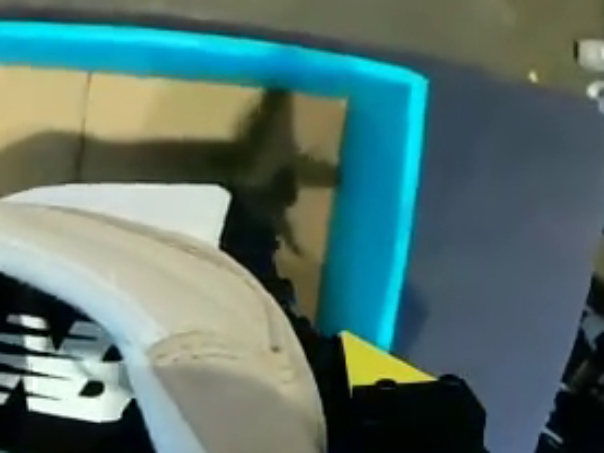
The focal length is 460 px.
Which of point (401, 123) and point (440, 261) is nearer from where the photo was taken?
point (401, 123)

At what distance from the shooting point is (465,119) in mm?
393

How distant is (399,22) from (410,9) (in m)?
0.054

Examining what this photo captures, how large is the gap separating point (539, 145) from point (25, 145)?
0.474m

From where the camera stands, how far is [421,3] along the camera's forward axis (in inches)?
44.25

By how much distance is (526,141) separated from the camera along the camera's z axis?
409mm

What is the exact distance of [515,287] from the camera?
1.437ft

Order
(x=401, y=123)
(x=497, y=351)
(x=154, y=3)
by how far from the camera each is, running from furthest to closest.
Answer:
(x=154, y=3), (x=497, y=351), (x=401, y=123)

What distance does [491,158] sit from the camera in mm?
405

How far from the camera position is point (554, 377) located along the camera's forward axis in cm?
48.0

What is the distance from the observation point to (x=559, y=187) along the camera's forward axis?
16.77 inches

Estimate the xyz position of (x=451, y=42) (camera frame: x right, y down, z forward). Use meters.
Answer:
(0.420, -0.503, 1.160)

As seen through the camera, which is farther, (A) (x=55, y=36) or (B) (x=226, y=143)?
(B) (x=226, y=143)

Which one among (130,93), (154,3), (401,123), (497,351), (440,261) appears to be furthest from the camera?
(154,3)

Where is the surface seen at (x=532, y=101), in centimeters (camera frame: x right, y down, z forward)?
(22.9, -11.8, 40.3)

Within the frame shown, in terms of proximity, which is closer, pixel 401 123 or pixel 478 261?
pixel 401 123

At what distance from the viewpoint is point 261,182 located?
0.367 meters

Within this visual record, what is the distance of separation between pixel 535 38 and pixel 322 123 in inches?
47.26

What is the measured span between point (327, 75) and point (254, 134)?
0.388 feet

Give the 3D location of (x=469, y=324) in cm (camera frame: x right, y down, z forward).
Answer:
(16.7, 10.2, 43.6)

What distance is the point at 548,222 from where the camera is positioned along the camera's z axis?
431 millimetres

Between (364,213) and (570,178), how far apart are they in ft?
0.893

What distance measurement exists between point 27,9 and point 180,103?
0.160 metres
